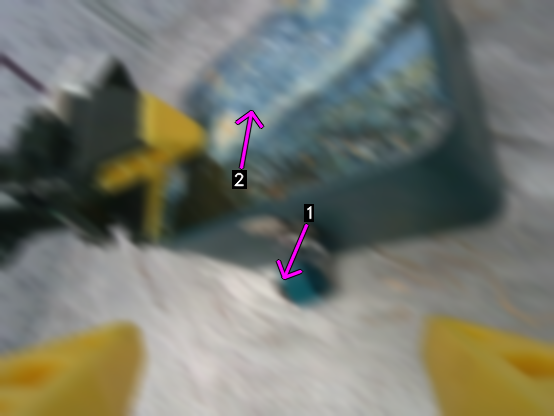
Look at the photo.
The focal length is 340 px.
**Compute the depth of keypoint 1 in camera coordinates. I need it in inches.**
7.4in

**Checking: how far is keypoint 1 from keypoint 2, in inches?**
3.6in

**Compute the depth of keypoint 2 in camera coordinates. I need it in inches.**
6.9in

